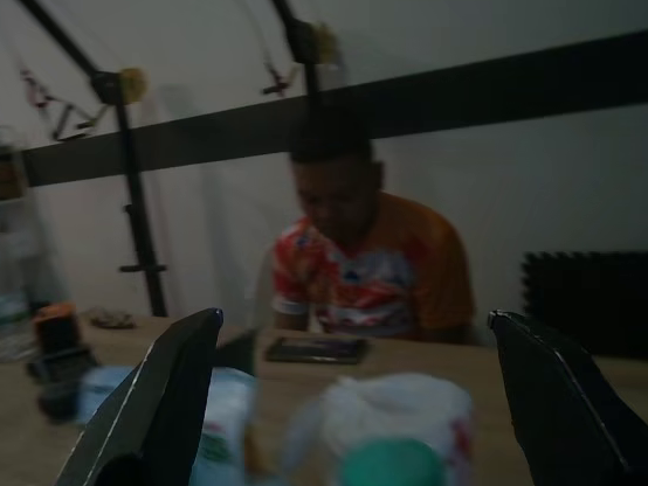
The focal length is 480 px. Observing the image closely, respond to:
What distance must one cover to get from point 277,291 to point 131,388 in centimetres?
97.5

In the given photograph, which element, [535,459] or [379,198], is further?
[379,198]

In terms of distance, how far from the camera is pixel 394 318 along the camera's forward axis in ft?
3.06

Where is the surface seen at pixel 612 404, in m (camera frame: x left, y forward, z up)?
(-0.045, 0.076, -0.025)

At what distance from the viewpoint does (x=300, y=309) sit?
3.389 feet

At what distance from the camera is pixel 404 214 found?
90.9 cm

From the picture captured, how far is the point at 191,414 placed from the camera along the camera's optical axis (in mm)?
86

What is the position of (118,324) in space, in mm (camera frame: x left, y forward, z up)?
(472, 1088, -186)

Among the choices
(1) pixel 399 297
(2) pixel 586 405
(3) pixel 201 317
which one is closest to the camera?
(2) pixel 586 405

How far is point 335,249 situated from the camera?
0.95 m

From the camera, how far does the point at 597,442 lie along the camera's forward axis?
2.83 inches

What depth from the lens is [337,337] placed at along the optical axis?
0.88 m

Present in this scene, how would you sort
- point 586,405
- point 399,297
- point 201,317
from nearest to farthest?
1. point 586,405
2. point 201,317
3. point 399,297

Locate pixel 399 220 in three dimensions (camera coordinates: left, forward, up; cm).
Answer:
(-14.4, 90.7, 4.4)

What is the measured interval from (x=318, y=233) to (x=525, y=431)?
0.86 m

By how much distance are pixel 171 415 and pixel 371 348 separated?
0.77 metres

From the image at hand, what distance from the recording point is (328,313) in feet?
3.26

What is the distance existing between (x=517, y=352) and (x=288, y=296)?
0.95 metres

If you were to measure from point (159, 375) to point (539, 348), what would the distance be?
69mm

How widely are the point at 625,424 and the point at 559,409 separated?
11mm

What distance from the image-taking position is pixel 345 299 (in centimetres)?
96.0

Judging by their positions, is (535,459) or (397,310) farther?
(397,310)
